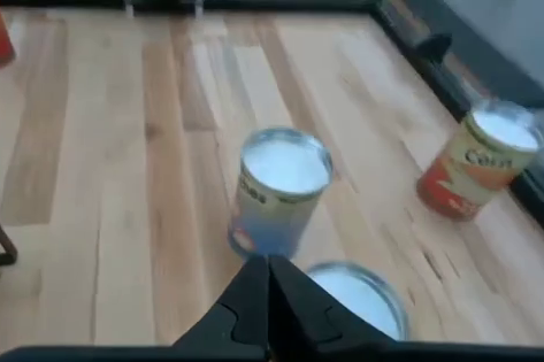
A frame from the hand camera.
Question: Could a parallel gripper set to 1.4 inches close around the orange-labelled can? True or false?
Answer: false

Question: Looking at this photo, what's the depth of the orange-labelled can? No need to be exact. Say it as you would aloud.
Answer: thirteen inches

